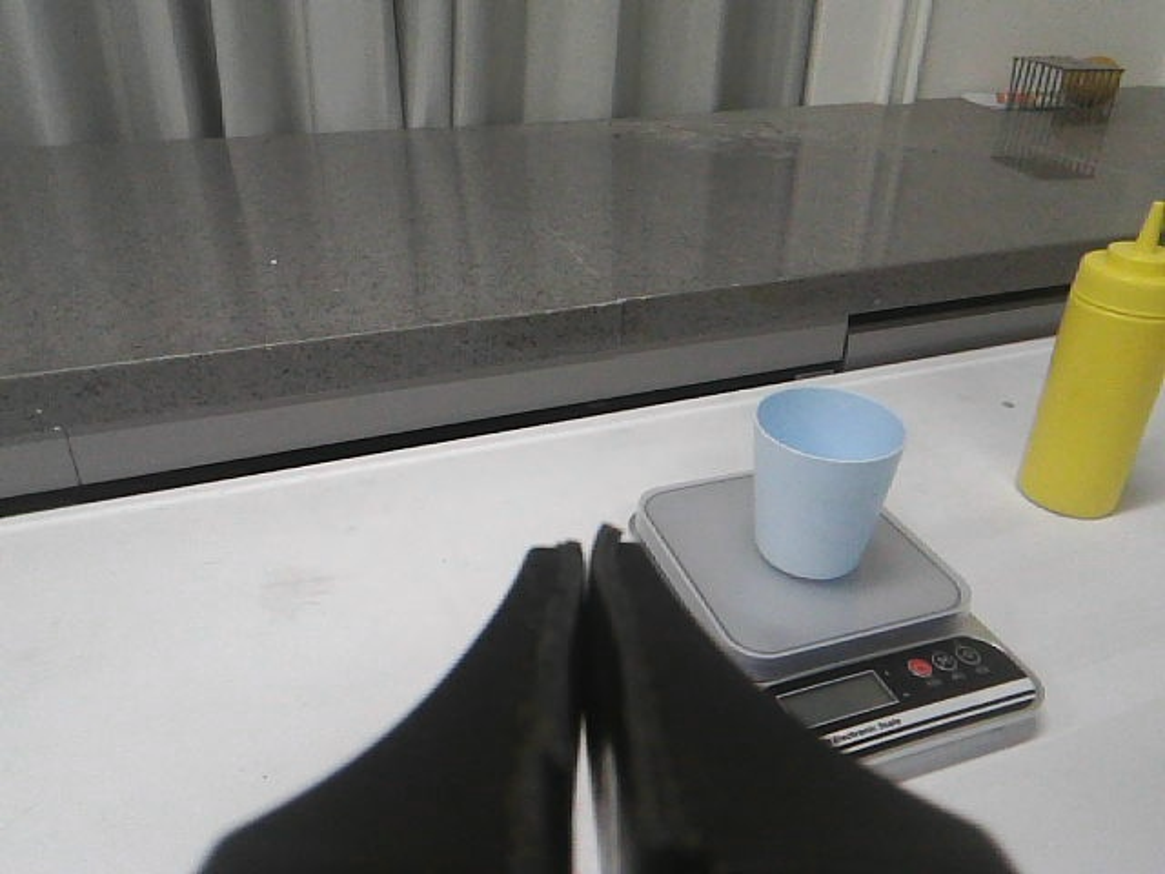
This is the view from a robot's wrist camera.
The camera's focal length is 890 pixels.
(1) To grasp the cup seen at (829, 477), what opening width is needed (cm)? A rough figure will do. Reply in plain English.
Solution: Measured across, the cup seen at (829, 477) comes to 7 centimetres.
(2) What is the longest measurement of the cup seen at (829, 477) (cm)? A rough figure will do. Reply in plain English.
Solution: At its longest, the cup seen at (829, 477) measures roughly 10 centimetres.
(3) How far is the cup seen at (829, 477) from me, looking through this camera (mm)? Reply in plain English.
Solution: The cup seen at (829, 477) is at a depth of 429 millimetres.
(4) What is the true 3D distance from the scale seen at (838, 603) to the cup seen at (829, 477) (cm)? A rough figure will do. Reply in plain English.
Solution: The segment joining the scale seen at (838, 603) and the cup seen at (829, 477) has a length of 8 centimetres.
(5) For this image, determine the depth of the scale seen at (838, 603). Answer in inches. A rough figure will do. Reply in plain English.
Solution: In camera coordinates, the scale seen at (838, 603) has a depth of 18 inches.
